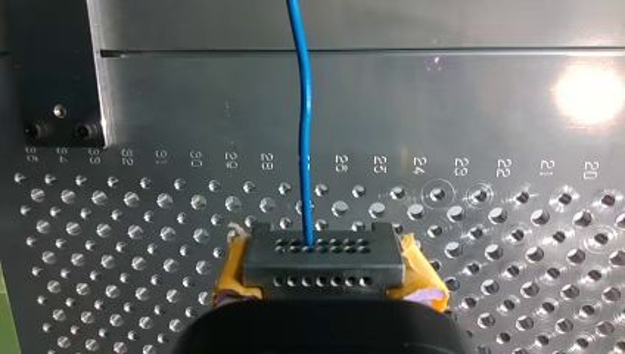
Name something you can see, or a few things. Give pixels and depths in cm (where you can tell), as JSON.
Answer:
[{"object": "thin blue cable", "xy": [305, 109]}, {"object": "perforated metal worktop", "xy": [516, 221], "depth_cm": 22.6}]

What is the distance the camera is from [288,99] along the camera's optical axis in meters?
0.226

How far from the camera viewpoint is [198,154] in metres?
0.242

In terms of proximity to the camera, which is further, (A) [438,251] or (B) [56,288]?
(B) [56,288]

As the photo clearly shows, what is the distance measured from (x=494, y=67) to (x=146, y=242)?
21.0 centimetres

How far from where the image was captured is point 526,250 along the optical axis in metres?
0.229

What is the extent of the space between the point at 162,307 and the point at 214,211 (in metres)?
0.076

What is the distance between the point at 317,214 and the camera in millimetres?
241

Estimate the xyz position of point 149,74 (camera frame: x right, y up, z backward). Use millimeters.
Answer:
(-87, 60, -234)

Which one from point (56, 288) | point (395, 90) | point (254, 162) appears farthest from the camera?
point (56, 288)

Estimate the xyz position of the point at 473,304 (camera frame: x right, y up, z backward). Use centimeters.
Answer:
(8.7, -6.3, -24.3)

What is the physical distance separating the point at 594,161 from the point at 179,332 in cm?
24.6

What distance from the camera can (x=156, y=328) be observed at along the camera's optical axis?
27.7 cm

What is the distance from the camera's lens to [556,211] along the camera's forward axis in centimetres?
22.2

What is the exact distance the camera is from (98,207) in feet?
0.854

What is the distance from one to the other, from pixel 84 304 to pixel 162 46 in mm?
169

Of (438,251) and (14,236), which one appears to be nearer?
(438,251)

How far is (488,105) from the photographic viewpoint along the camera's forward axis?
0.698ft
